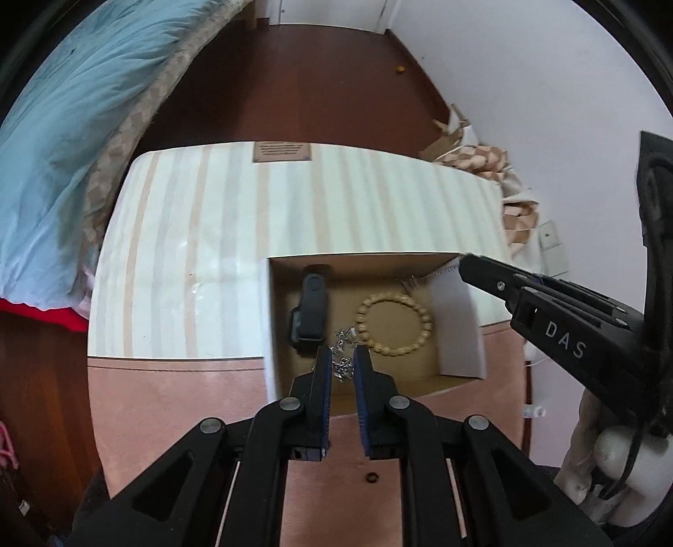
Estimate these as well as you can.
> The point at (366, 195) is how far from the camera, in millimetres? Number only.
298
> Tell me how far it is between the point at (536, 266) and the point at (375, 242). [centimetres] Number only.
70.2
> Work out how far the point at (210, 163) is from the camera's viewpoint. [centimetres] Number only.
27.2
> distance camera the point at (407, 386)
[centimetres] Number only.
22.6
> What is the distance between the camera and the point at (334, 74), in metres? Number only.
1.021
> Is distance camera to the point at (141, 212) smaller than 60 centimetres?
yes
